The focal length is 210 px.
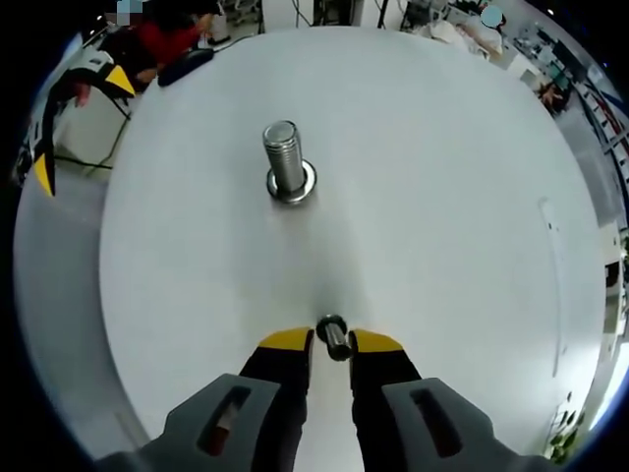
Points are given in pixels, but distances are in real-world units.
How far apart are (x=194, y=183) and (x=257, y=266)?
0.10 m

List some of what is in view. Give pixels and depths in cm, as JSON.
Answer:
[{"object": "small bolt", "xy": [333, 329], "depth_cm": 12.0}, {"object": "large bolt", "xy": [283, 151], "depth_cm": 9.6}, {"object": "single washer", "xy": [307, 183], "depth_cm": 14.0}]

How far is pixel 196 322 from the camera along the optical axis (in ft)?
0.43

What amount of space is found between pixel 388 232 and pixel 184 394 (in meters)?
0.23

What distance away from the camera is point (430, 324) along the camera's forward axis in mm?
136

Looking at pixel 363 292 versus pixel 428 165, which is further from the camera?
pixel 428 165

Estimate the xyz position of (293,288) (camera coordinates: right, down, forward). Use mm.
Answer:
(-20, 33, 141)

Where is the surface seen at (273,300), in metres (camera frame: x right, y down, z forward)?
(-0.033, 0.041, 0.139)

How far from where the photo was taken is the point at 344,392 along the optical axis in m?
0.12

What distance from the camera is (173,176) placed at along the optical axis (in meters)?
0.16

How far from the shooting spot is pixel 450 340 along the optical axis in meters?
0.13

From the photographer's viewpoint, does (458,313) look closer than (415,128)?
Yes

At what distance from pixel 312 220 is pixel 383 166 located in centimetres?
7.8

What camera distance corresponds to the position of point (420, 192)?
0.16m

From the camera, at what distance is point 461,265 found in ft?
0.48

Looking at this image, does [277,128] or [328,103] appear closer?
[277,128]

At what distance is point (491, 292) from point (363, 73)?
0.943 ft

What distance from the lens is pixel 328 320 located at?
0.13 metres
